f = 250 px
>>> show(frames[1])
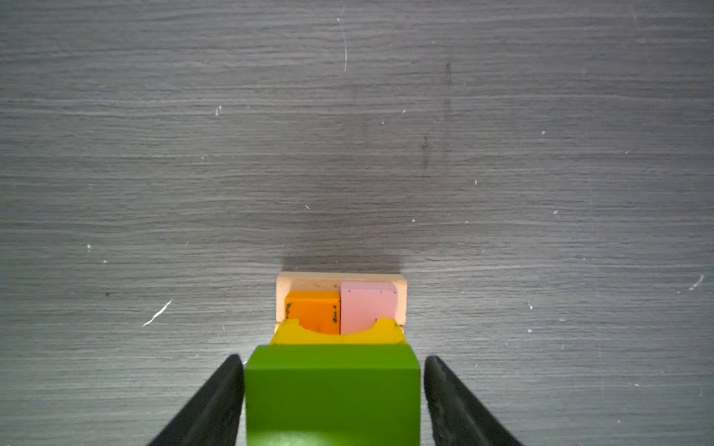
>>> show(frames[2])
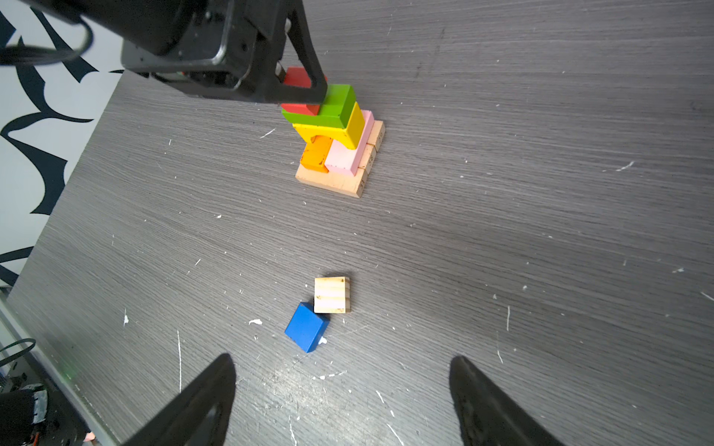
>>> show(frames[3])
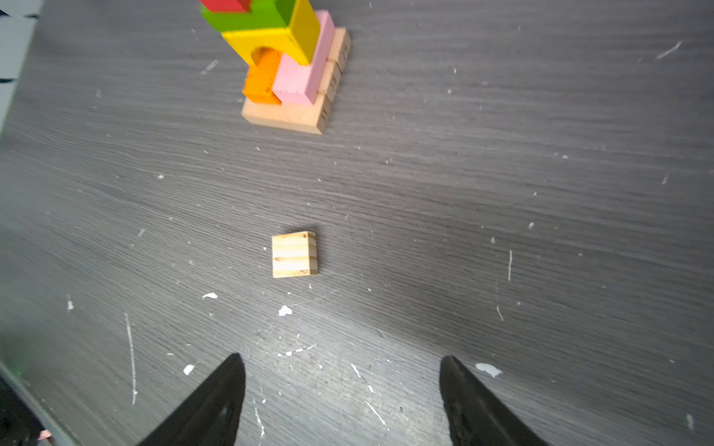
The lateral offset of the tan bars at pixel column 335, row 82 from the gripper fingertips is 2 millimeters to the left.
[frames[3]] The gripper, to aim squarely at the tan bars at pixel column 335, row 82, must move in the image up.
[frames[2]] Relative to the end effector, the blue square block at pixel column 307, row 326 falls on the left.
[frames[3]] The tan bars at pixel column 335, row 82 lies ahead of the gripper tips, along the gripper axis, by 161 millimeters.
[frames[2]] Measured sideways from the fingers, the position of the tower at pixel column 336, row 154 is 3 millimeters to the left.
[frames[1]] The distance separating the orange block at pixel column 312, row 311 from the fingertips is 38 millimeters.
